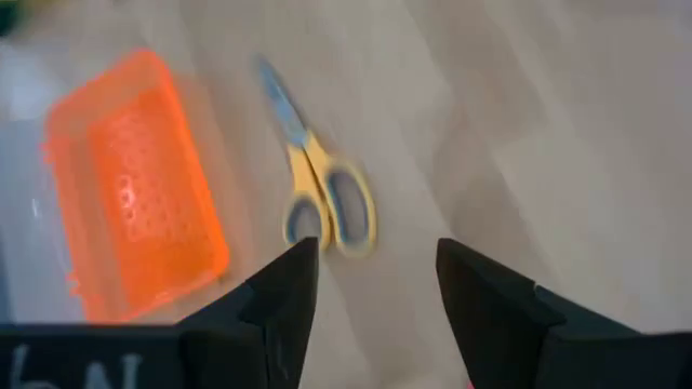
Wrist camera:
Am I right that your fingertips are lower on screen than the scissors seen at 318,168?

Yes.

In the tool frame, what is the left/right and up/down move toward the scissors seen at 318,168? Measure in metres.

Move the gripper 0.030m left and 0.021m down.

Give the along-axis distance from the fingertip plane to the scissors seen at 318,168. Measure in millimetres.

Approximately 170mm.

